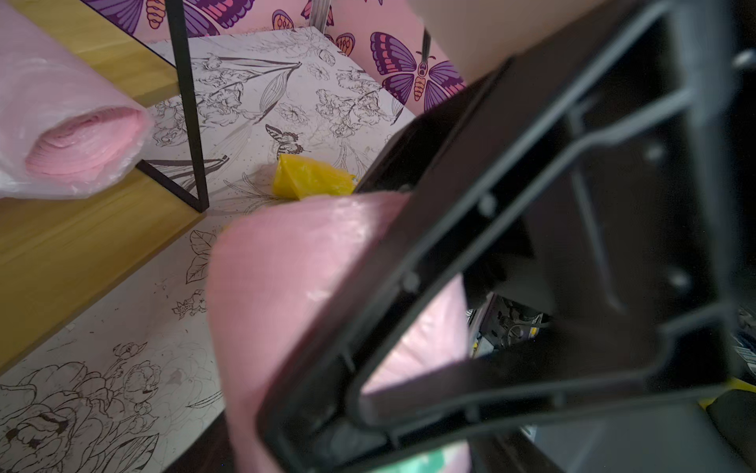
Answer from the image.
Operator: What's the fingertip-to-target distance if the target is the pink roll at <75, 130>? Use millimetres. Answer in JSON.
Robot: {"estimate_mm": 182}
